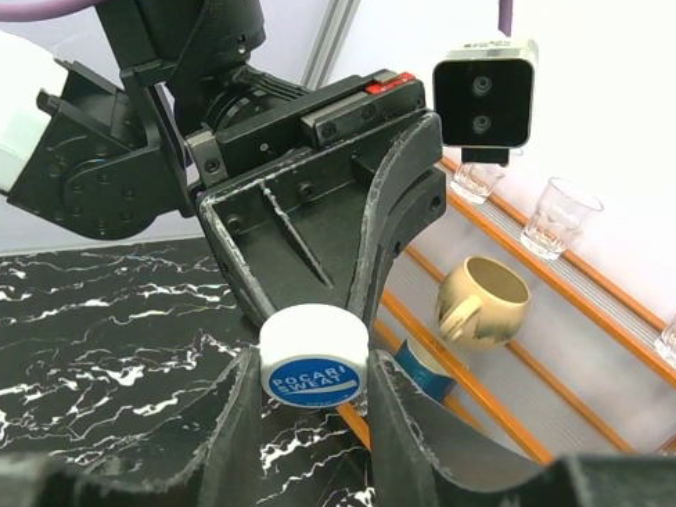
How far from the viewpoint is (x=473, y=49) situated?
9.41 inches

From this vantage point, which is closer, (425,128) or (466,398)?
(425,128)

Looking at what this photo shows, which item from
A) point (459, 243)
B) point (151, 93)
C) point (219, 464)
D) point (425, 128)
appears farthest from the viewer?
point (459, 243)

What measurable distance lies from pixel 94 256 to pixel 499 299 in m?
0.546

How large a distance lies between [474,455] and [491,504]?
0.035 metres

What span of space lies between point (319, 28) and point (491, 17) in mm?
279

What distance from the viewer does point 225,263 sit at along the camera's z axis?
7.56 inches

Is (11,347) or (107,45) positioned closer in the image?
(11,347)

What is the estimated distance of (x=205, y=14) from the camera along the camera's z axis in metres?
0.228

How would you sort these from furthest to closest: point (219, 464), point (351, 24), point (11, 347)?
point (351, 24), point (11, 347), point (219, 464)

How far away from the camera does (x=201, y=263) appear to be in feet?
2.755

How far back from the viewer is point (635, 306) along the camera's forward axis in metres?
0.584

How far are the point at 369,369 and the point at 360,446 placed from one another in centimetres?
57.8

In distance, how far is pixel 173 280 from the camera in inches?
30.72

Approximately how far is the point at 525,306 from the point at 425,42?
390mm

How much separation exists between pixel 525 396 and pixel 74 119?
0.619m

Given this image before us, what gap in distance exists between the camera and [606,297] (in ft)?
1.949

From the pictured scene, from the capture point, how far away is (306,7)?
0.820m

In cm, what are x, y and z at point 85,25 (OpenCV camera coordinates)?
(-30.0, -27.0, 64.9)

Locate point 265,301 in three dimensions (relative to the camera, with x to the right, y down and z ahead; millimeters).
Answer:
(-23, 15, 173)

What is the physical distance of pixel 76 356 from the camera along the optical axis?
0.606 metres

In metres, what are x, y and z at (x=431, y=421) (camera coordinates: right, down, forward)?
(0.016, 0.029, 0.091)

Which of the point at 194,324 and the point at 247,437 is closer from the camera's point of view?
the point at 247,437
